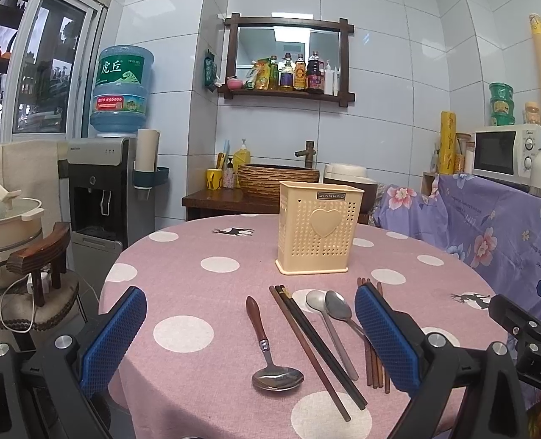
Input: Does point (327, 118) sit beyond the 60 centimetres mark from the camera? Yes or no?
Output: yes
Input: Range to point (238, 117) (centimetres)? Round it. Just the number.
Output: 142
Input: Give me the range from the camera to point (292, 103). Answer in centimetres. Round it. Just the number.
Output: 138
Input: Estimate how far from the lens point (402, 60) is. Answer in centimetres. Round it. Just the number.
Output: 124
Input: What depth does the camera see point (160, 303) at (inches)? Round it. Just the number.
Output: 12
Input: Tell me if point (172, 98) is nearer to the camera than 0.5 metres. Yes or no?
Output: no
